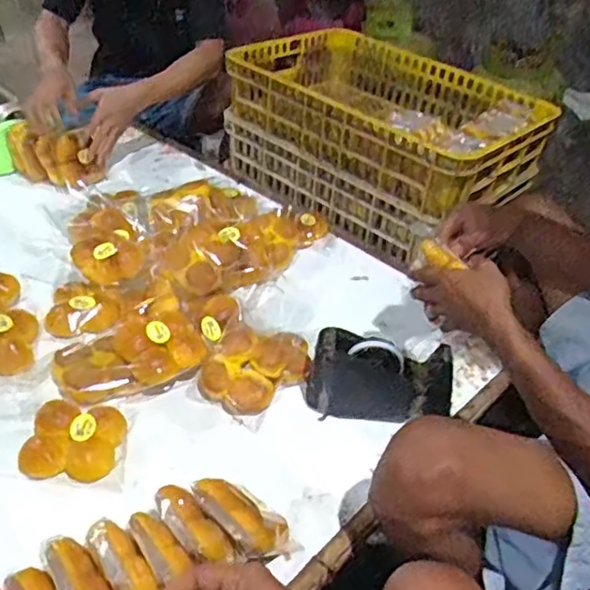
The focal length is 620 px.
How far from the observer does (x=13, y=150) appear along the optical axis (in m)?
1.342

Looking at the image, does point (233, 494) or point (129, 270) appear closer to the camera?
point (233, 494)

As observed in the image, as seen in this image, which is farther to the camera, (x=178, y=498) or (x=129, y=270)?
(x=129, y=270)

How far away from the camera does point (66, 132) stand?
1.311 metres

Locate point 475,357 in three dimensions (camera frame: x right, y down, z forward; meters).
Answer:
(0.302, 0.104, 1.044)

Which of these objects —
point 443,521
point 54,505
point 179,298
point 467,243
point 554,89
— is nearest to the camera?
point 443,521

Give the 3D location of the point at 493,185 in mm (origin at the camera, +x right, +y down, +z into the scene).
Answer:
(403, -222, 1269)

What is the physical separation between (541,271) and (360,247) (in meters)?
0.346

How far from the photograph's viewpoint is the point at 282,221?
48.81 inches

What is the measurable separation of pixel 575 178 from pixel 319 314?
1839 mm

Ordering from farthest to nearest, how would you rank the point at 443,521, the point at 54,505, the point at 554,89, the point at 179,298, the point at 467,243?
the point at 554,89, the point at 179,298, the point at 467,243, the point at 54,505, the point at 443,521

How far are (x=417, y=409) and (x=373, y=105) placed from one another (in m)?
0.994

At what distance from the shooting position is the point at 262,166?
1.432 meters

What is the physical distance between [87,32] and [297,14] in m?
0.945

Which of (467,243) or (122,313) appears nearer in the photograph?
(467,243)

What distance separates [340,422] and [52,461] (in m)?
0.390

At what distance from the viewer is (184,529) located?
641mm

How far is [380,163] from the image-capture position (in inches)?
47.20

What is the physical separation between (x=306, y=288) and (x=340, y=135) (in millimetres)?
343

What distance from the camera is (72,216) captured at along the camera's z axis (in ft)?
3.727

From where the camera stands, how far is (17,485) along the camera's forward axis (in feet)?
2.491

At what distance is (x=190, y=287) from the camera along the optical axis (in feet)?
3.311

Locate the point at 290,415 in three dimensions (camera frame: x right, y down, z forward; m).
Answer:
(-0.006, 0.175, 0.906)
